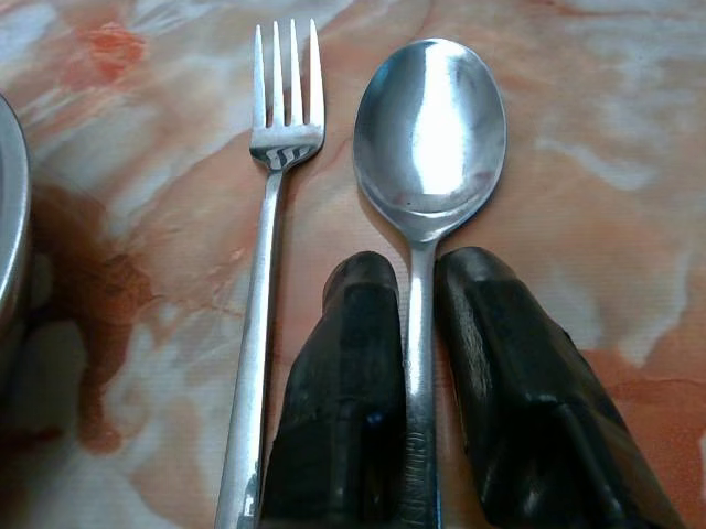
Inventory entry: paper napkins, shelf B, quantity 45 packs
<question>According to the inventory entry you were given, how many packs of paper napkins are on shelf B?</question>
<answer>The entry lists 45 packs of paper napkins.</answer>
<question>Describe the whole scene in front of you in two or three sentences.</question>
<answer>A metal fork and a metal spoon lie side by side on a surface with an orange and white marbled pattern. My two black gripper fingers are on either side of the spoon's handle. The curved rim of a metallic object shows at the left edge.</answer>
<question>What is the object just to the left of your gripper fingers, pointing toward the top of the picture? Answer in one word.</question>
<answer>Fork</answer>
<question>Say the depth of the fork @ <270, 220>. (in centimeters) Digits only.</question>
<answer>12</answer>
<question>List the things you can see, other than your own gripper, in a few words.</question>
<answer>Fork, spoon, metallic rim, marbled surface</answer>
